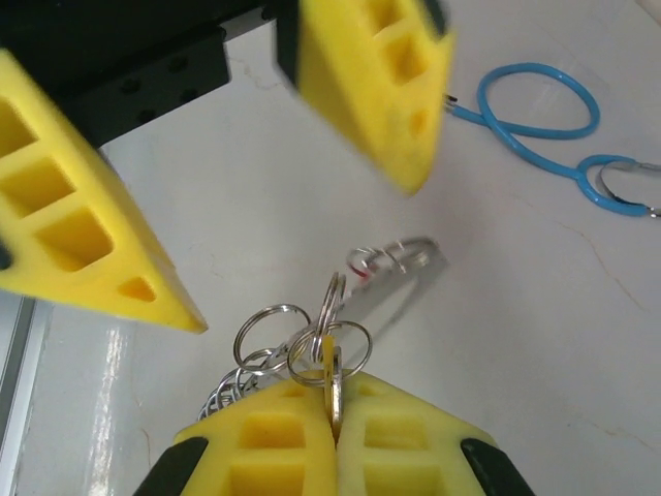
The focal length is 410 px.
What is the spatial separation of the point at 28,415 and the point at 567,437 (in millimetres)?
323

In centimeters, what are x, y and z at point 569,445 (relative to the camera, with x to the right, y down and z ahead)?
(14.9, 12.3, 24.9)

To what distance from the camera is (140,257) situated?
8.0cm

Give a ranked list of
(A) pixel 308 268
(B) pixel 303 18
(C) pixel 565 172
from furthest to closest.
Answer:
(C) pixel 565 172 → (A) pixel 308 268 → (B) pixel 303 18

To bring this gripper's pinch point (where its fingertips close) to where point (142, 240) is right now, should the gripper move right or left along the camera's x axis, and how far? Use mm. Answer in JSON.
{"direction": "left", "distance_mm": 40}

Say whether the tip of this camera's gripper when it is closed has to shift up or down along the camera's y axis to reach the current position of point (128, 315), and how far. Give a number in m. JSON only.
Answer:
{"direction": "up", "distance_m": 0.020}

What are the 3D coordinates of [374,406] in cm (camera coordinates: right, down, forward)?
(0.8, 2.9, 7.3)

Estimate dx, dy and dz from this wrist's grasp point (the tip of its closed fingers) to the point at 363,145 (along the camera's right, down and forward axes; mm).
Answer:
(9, -63, 23)

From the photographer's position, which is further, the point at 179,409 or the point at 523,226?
the point at 523,226

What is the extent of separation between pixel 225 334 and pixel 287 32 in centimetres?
19.6

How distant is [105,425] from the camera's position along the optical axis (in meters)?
0.231

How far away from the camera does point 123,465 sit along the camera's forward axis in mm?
222

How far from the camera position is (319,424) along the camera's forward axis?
0.223 feet

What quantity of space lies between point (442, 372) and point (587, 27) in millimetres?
526

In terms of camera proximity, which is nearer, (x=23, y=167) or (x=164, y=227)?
(x=23, y=167)

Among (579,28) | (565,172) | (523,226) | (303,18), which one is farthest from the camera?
(579,28)

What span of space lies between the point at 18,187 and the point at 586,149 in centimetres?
45.8

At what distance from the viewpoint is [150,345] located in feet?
0.845

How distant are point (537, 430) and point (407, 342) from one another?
9.5 cm

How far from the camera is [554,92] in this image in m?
0.444

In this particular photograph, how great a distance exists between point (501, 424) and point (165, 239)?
261 mm

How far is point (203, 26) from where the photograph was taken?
0.121 meters

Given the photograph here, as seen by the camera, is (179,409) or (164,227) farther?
(164,227)

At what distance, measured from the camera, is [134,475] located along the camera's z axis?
219 millimetres

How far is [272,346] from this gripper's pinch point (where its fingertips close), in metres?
0.177

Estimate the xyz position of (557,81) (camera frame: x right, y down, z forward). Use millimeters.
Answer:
(259, -189, 455)

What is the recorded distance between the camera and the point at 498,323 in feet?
0.946
